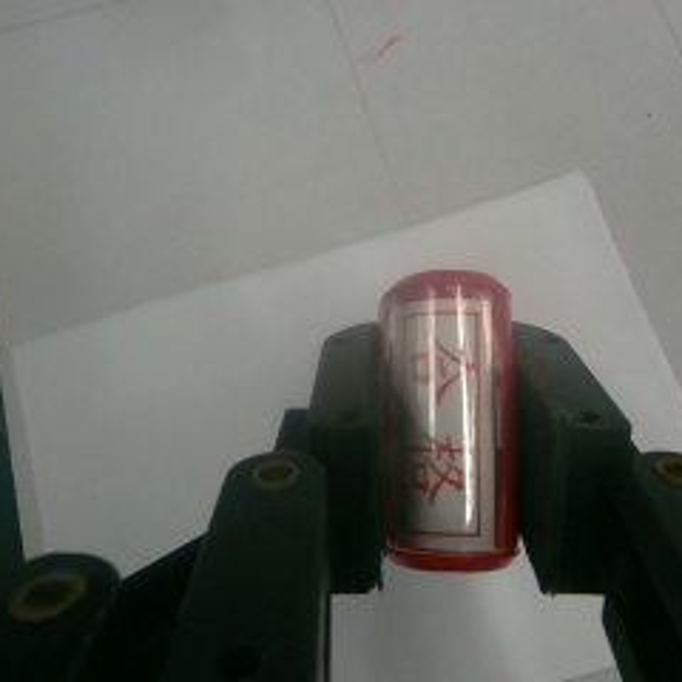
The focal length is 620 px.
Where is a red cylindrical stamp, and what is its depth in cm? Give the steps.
Position in the image: (447, 308)
Edge pixels: (447, 271), (451, 569)
Apparent size = sqrt((451 - 447)^2 + (569 - 271)^2) = 298 px
Physical size ≈ 4.3 cm
Distance = focal length * physical size / apparent size = 620 * 4.3 / 298 = 8.9 cm
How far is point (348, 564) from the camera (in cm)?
7.8
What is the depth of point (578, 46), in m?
0.176
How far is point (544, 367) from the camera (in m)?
0.088
